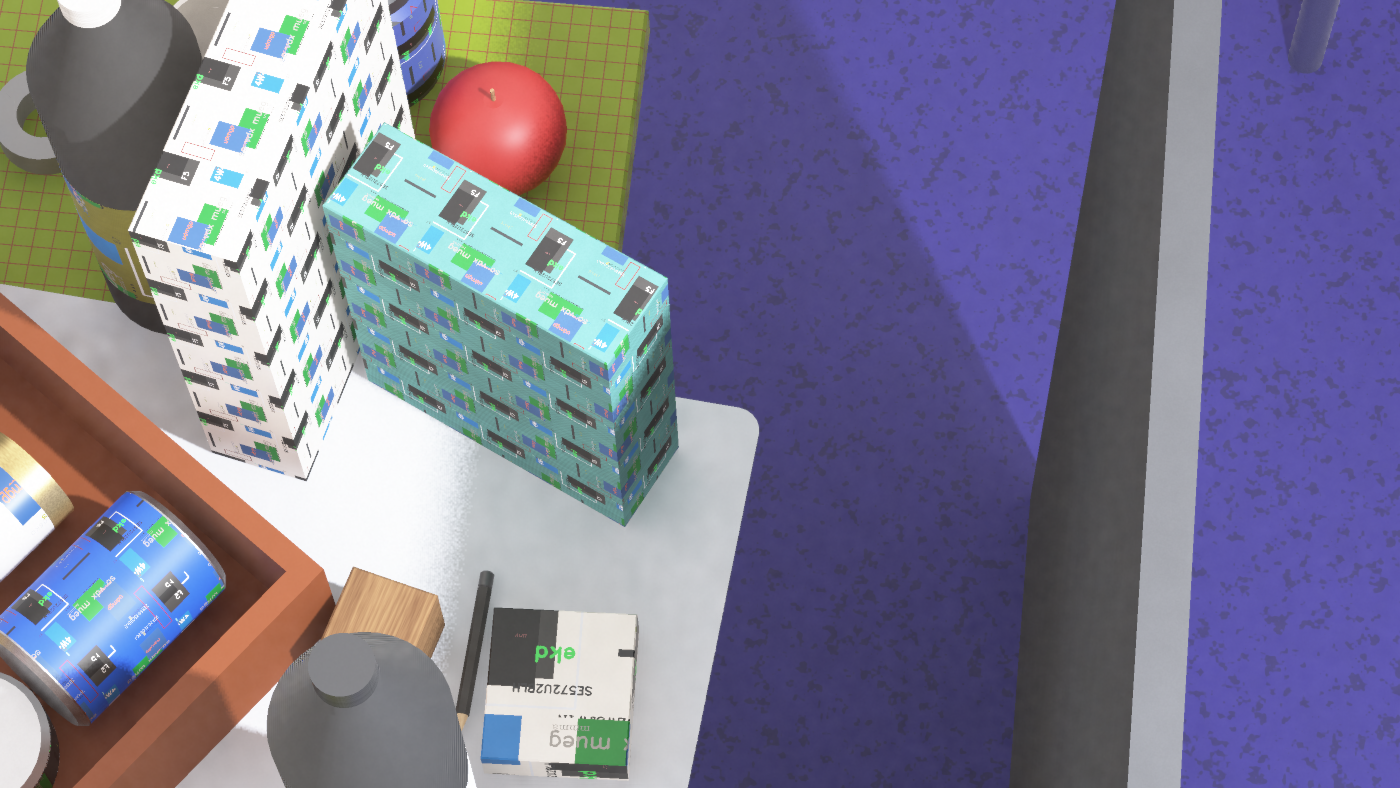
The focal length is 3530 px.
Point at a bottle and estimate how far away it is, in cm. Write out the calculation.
Location: (366, 718)
Edge pixels: (268, 710), (455, 710)
Apparent span = 455 − 268 = 187 px
Physical span ≈ 8.6 cm
Distance from the camera = focal length × physical span ÷ apparent span = 3530 × 8.6 ÷ 187 = 162.3 cm
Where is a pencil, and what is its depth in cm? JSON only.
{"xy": [474, 646], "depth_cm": 189.4}
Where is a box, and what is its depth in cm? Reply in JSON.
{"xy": [507, 322], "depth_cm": 176.0}
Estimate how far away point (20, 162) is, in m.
2.018
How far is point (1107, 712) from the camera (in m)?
1.511
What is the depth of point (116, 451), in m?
1.933
